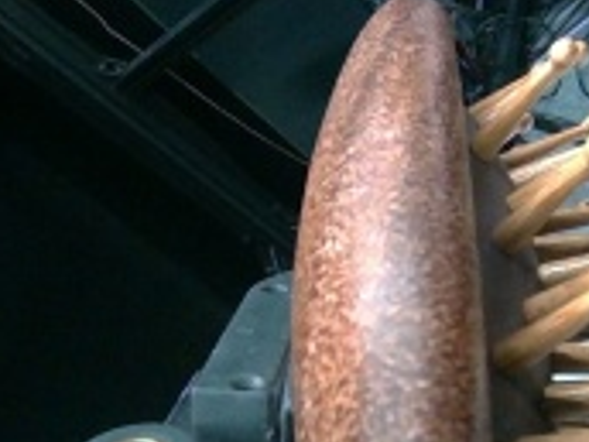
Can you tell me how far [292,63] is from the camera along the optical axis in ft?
5.079

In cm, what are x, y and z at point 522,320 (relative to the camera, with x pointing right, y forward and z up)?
(2.6, 8.1, -1.1)

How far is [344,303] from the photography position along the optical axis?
6.5 centimetres

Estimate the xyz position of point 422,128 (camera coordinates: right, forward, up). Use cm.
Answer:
(1.3, 7.2, 0.9)

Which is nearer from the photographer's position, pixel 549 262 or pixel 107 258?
pixel 549 262

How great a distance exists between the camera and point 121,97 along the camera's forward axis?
1.428 m

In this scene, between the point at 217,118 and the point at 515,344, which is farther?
the point at 217,118

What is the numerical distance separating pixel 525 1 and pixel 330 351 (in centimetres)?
197.4

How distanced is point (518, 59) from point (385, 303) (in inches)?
72.90

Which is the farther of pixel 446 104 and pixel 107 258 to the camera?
pixel 107 258

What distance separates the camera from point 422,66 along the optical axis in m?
0.078

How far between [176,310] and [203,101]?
1.435ft

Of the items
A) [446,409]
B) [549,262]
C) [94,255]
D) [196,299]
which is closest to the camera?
[446,409]

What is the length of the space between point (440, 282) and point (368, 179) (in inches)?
0.49

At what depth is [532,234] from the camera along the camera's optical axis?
0.277ft

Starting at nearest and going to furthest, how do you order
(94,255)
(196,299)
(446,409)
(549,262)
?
(446,409)
(549,262)
(94,255)
(196,299)

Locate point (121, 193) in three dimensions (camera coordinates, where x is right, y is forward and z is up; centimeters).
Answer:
(-33.7, 157.5, 5.1)

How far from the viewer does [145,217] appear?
63.30 inches

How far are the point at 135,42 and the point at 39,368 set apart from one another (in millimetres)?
618

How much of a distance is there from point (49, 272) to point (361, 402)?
1431 millimetres

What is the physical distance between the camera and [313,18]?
1.487 metres

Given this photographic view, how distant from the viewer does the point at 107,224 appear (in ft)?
5.048

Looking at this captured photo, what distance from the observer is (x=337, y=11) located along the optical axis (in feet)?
4.852
